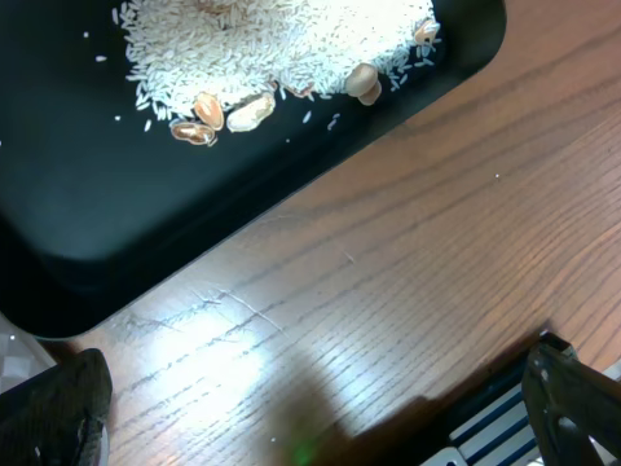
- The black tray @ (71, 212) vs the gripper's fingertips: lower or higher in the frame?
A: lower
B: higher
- B
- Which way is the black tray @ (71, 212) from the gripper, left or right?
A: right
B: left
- B
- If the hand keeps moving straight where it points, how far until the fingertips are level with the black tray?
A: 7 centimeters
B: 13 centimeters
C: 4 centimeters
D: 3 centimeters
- B
